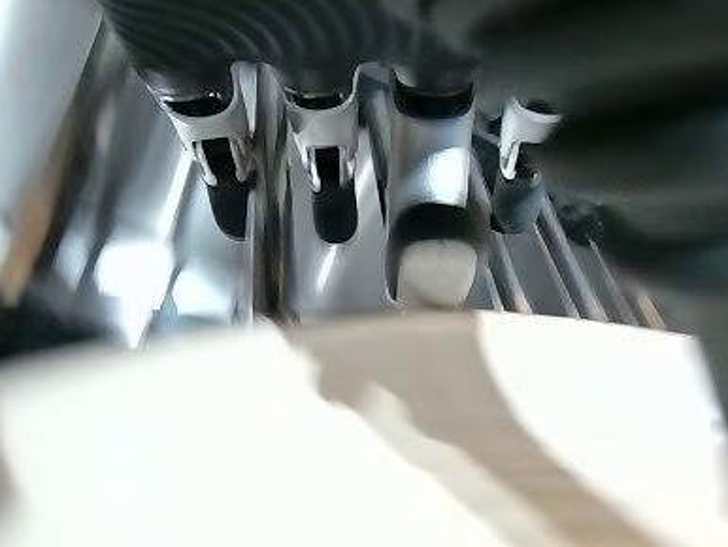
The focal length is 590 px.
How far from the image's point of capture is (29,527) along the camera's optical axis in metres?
0.125

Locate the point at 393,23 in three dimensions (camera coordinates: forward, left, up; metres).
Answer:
(0.068, -0.003, 0.026)

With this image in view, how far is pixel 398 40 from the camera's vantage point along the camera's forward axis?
7.1 cm

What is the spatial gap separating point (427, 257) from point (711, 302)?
0.271 feet

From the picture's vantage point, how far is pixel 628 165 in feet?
0.182

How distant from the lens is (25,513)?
0.127m

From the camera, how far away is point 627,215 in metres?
0.062

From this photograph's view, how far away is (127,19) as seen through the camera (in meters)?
0.080

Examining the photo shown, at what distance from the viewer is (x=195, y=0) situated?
0.245ft

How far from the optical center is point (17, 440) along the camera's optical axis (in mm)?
138

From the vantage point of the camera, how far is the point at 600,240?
0.071 m

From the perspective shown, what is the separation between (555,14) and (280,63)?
3.9 cm

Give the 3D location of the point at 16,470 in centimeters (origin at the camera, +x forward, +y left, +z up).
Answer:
(13.4, 8.2, -4.6)

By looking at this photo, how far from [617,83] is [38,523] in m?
0.140

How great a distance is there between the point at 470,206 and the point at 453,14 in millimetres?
90

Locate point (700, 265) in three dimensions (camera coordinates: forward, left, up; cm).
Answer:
(6.1, -3.4, 0.1)
